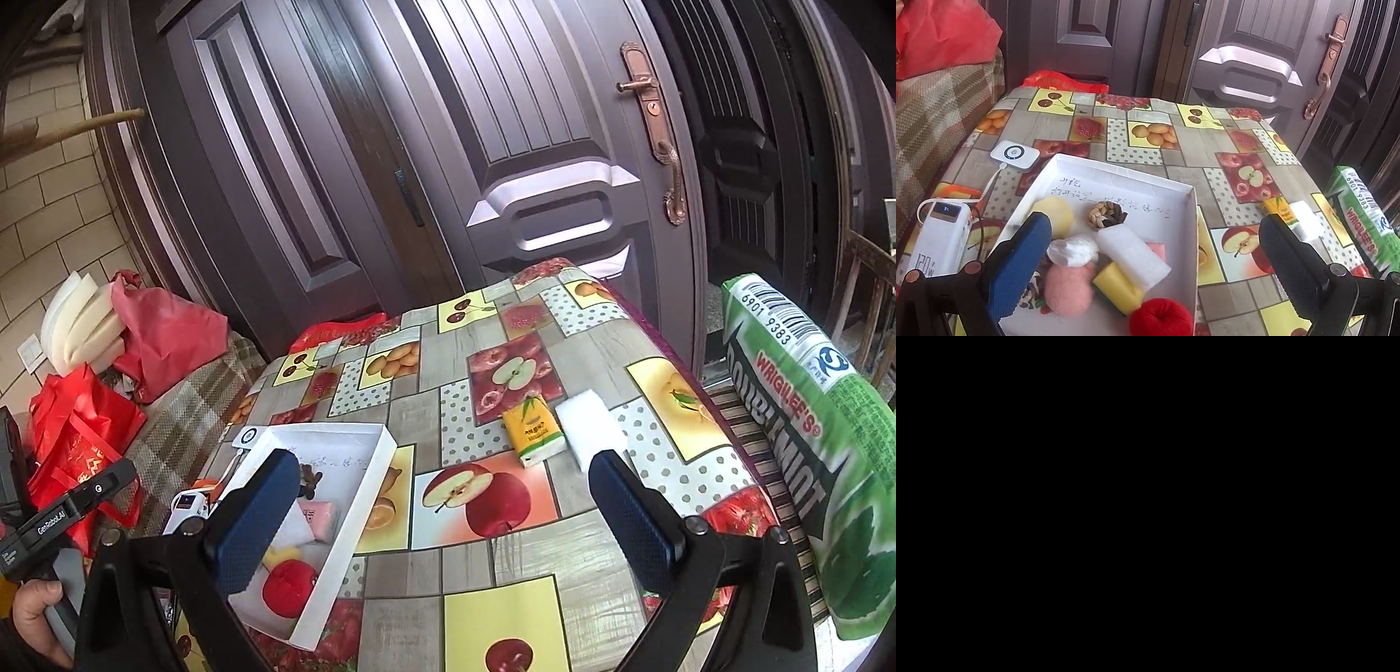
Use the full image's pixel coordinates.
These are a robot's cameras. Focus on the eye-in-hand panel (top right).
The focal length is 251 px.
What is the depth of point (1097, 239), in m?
0.283
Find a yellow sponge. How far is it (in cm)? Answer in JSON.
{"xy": [1117, 287], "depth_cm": 24.5}
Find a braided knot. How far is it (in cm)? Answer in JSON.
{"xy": [1106, 214], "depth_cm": 36.8}
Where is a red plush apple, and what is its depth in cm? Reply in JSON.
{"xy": [1161, 326], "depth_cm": 21.3}
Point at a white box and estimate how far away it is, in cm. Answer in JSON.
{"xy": [1191, 200], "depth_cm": 41.3}
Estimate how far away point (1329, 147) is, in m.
1.684
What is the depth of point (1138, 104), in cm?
70.2
